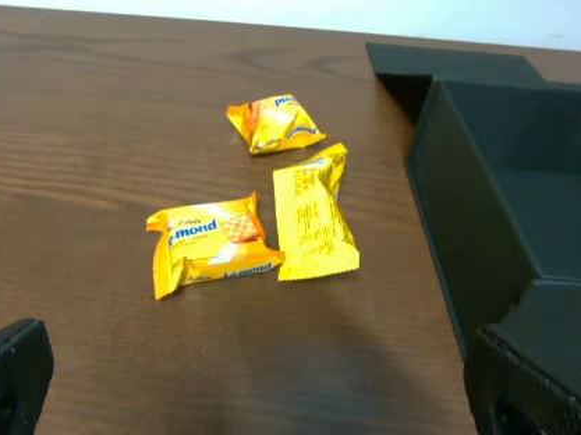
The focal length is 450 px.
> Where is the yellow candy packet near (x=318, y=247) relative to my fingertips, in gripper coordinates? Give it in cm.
Go 3.9 centimetres to the right, 8.5 centimetres down and 16.3 centimetres forward.
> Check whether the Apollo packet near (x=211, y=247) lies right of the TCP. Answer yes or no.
no
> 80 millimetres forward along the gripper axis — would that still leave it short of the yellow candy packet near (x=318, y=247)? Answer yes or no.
yes
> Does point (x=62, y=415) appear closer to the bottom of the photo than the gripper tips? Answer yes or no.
Yes.
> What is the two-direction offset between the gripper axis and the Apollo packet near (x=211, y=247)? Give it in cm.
To line the gripper up with the Apollo packet near (x=211, y=247) in its own frame, it should move 2.6 centimetres to the left and 8.2 centimetres down.
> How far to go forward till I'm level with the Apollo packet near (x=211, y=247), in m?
0.159 metres from the fingertips.
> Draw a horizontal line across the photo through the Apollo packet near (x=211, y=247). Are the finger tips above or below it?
In the photo, the finger tips are below the Apollo packet near (x=211, y=247).
